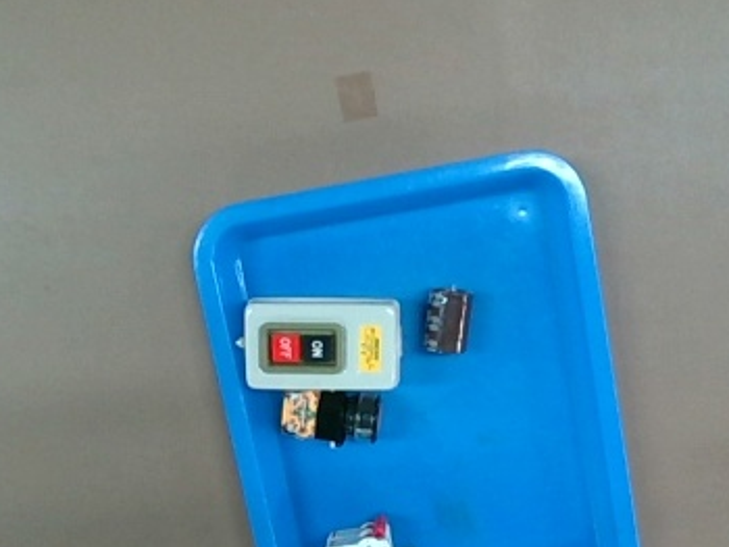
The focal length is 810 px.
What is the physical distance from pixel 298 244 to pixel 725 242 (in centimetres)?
29.8

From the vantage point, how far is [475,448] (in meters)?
0.568

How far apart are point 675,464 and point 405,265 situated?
24.4cm

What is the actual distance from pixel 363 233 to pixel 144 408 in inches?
7.85

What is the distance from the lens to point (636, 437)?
22.13 inches

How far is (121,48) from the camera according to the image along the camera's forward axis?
56.8 cm

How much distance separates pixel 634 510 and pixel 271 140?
0.357m

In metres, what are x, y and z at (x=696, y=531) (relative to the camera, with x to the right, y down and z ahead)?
(0.245, 0.189, 0.562)

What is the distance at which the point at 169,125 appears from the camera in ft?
1.866

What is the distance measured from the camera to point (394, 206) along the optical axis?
0.555m

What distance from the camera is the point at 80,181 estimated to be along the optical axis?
0.573 m

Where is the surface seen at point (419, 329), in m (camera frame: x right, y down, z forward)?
(0.039, 0.040, 0.567)

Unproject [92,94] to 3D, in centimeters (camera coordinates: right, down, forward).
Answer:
(-18.2, -11.9, 57.1)

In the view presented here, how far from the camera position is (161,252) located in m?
0.573

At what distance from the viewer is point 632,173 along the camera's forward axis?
0.555 meters

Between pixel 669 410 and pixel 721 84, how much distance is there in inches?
8.99

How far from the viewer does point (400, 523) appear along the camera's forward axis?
574mm

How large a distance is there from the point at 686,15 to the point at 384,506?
39.9cm
